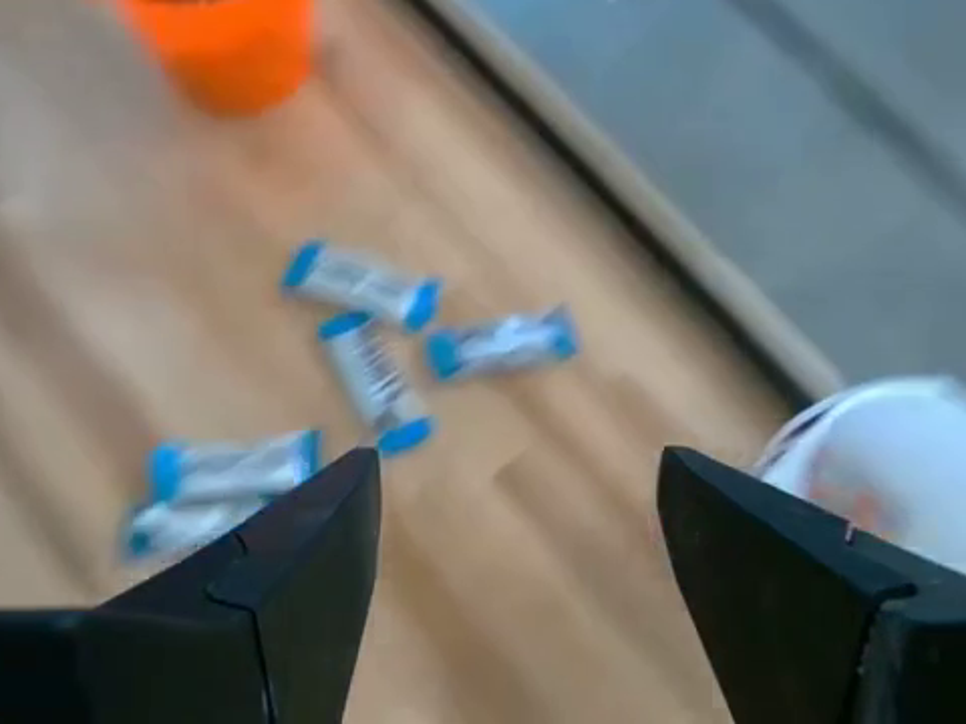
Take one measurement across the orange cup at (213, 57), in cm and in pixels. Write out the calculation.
Physical size ≈ 9.9 cm
Edges: (157, 57), (310, 57)
Size in the image = 310 − 157 = 153 px
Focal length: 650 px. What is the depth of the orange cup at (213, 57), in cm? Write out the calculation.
Depth = focal length × physical size ÷ size in the image = 650 × 9.9 ÷ 153 = 42.1 cm
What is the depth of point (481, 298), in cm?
44.4
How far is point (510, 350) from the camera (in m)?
0.413
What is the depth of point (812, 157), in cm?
158.7
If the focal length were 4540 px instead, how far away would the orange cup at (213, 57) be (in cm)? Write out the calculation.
Depth = focal length × physical size ÷ size in the image = 4540 × 9.9 ÷ 153 = 293.8 cm
